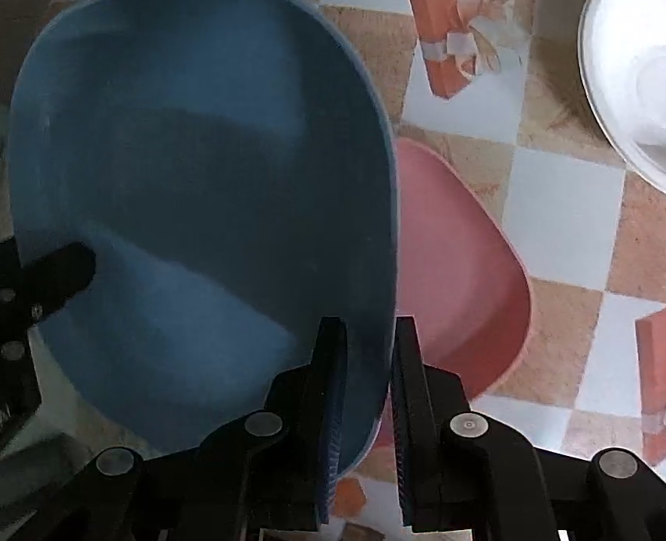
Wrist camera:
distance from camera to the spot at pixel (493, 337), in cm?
22.7 centimeters.
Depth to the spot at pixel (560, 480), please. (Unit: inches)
2.7 inches.
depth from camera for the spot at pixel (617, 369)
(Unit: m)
0.219 meters.
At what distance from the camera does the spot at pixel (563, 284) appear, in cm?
22.5 centimeters.
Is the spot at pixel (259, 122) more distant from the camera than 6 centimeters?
Yep.
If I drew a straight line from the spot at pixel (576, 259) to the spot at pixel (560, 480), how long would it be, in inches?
7.2 inches.
